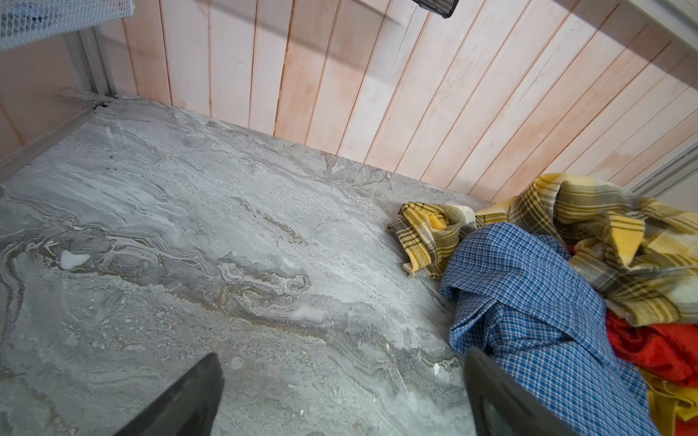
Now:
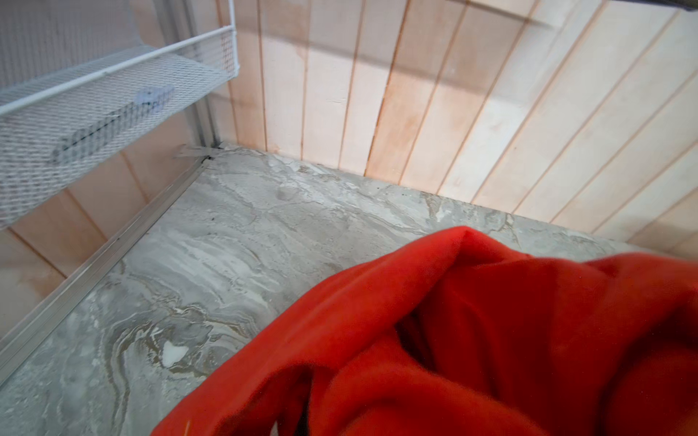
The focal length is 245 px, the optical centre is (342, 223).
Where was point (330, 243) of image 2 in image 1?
[236, 182]
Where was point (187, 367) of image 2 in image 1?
[90, 269]
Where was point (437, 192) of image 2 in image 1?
[336, 153]
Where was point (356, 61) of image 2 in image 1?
[256, 27]
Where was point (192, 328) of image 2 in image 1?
[93, 241]
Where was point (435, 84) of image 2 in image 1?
[325, 57]
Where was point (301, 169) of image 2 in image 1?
[209, 124]
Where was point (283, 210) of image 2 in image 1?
[189, 155]
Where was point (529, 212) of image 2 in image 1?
[405, 171]
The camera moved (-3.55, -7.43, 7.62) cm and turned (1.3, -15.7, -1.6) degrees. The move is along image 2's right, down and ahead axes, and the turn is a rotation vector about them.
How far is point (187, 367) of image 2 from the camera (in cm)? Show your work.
In image 1: (90, 269)
Lens distortion: small, but non-square pixels can throw off triangulation
Depth by eye ≈ 20.6 cm
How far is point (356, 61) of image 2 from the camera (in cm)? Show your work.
In image 1: (256, 27)
Lens distortion: small, but non-square pixels can throw off triangulation
Depth by eye ≈ 33.6 cm
